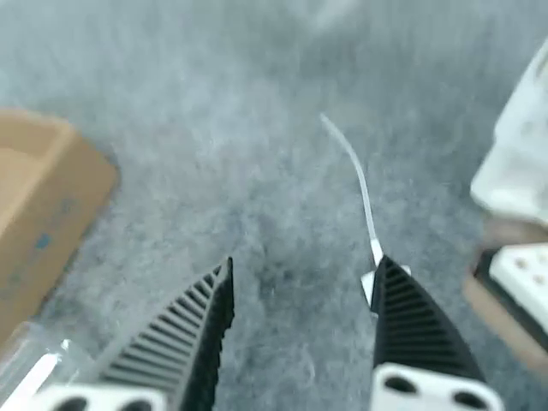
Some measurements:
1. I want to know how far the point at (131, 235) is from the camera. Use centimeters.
About 22.6cm
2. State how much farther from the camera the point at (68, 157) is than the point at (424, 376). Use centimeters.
About 13.7cm
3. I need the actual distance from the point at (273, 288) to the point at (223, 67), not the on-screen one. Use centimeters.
About 15.8cm
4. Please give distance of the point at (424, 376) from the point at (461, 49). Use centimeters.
About 21.6cm
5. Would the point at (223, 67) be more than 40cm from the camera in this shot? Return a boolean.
False
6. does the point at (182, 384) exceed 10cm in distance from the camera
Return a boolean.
False
